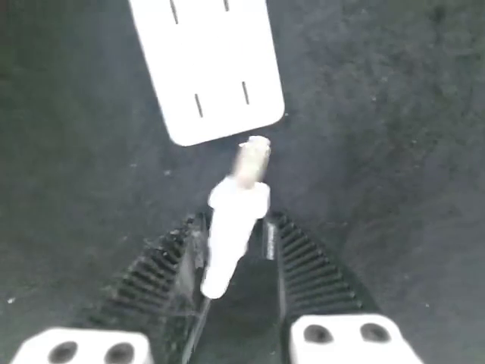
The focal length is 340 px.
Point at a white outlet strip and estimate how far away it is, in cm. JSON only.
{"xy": [208, 69], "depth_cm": 8.1}
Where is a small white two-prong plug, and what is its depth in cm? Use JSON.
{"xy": [231, 228], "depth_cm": 10.8}
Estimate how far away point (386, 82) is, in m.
0.11
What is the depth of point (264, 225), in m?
0.11
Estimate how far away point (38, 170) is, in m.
0.10
